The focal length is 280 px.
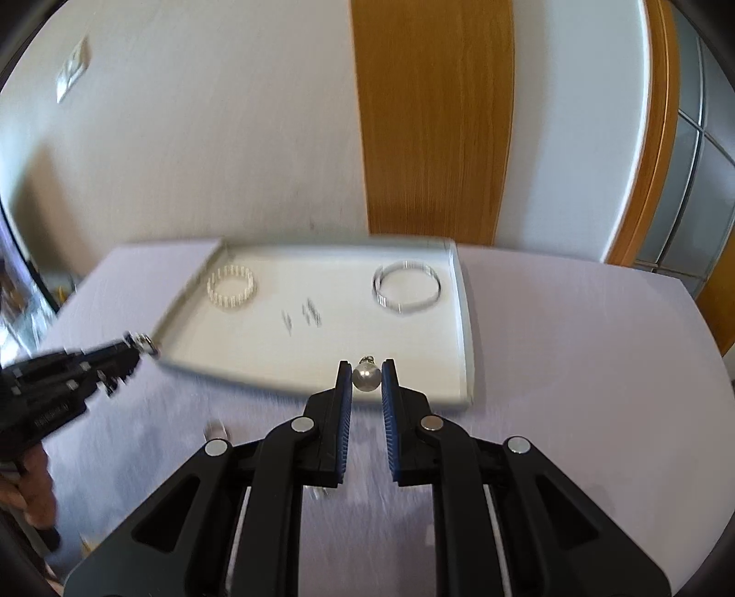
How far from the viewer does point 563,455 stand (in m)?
0.152

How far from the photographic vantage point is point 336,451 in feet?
0.208

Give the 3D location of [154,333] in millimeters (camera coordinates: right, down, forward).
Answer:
(-216, 34, 231)

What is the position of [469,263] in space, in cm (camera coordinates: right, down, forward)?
(12.2, -4.3, 31.5)

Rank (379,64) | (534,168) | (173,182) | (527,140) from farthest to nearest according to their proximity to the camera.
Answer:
(173,182) → (534,168) → (527,140) → (379,64)

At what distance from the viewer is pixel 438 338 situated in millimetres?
243

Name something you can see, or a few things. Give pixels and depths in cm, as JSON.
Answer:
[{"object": "pearl pendant", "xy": [366, 374], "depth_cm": 12.4}]

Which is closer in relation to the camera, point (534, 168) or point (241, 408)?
point (241, 408)

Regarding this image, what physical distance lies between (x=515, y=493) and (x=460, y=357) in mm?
185

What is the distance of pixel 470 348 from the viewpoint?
0.201m

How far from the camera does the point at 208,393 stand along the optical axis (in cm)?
21.5

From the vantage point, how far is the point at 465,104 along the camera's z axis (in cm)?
22.3

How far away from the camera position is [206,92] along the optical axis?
0.823ft

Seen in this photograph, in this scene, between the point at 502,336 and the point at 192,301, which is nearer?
the point at 502,336

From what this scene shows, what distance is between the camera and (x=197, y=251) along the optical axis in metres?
0.386

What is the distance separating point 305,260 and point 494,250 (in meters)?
0.237

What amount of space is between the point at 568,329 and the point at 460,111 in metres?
0.246

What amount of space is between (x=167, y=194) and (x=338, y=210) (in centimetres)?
30.9
